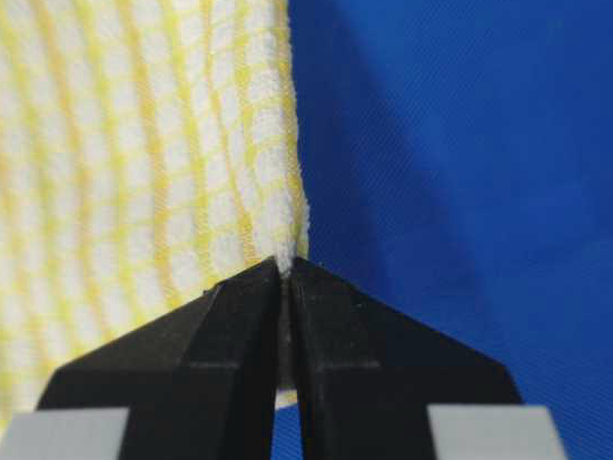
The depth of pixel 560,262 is 217 millimetres.
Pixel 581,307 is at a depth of 214 millimetres.
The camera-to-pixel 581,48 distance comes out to 230 millimetres.
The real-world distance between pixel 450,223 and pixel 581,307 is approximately 45 millimetres.
